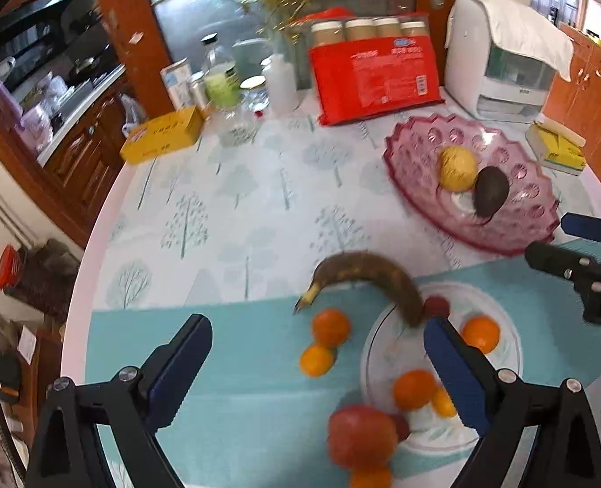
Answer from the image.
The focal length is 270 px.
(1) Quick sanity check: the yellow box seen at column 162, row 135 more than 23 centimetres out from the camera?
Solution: yes
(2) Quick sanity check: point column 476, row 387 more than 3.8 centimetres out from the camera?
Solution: yes
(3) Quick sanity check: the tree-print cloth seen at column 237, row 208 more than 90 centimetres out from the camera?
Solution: no
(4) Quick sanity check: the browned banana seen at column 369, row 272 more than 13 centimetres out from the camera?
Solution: yes
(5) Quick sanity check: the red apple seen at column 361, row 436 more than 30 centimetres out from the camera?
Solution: no
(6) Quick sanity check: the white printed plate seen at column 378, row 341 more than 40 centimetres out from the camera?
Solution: no
